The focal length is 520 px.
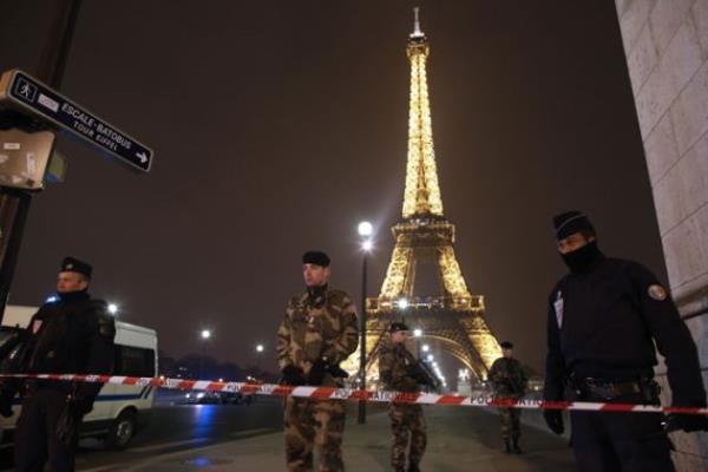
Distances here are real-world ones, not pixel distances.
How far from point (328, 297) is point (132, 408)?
8.51 metres

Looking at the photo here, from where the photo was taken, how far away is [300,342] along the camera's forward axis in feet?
14.5

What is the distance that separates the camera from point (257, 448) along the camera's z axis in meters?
9.80

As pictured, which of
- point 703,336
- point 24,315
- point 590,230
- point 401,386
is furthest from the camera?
point 24,315

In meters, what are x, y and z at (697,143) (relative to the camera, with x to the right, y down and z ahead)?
(3.07, -0.83, 4.65)

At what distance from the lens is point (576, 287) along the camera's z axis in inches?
138

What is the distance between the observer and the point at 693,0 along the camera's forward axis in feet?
15.5

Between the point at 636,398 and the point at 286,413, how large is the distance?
2.49 meters

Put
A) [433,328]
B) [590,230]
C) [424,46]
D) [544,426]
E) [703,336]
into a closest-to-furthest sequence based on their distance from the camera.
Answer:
1. [590,230]
2. [703,336]
3. [544,426]
4. [433,328]
5. [424,46]

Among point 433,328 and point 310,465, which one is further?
point 433,328

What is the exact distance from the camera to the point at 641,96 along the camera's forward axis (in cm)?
589

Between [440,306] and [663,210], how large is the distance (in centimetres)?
4508

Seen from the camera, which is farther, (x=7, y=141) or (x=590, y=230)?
(x=7, y=141)

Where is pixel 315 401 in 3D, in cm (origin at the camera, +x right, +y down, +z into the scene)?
(-30, 129, 404)

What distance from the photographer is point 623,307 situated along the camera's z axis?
10.5ft

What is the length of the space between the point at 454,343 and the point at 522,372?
39.7 meters

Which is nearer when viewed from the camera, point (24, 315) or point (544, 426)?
point (24, 315)

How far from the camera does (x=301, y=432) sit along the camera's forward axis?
4.05m

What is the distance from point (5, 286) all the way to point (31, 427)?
139 cm

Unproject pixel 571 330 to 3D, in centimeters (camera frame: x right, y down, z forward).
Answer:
(142, 62, 341)

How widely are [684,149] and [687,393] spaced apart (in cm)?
298

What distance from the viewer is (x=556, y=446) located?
1087cm

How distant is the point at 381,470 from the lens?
7.53m
